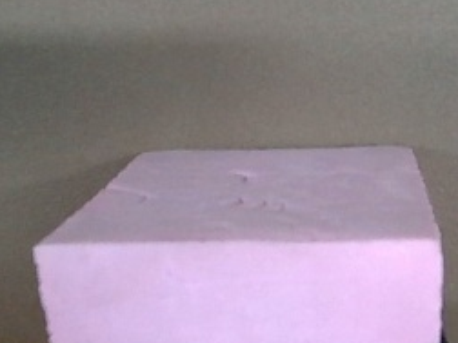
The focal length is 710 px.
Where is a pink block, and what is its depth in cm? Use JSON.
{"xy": [240, 302], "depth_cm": 10.6}
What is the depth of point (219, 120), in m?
0.164
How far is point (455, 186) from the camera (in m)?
0.166
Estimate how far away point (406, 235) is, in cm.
10.5
